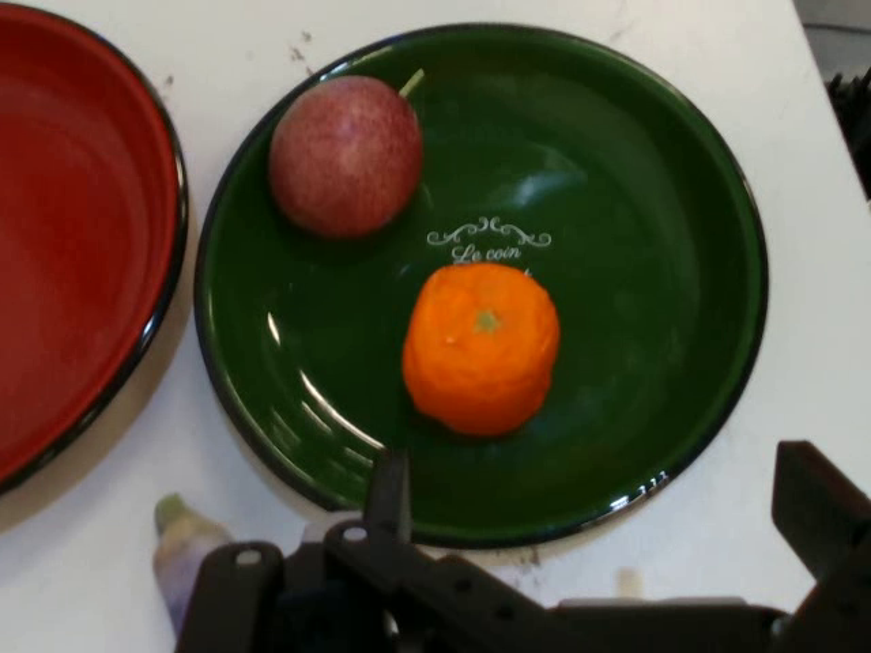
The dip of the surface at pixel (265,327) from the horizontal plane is 44°.
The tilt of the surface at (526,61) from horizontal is 51°.
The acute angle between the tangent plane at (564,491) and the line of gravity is 39°.
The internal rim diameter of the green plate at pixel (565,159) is 8.4 inches.
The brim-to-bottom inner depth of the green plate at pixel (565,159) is 1.2 inches.
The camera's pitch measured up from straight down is 20°.
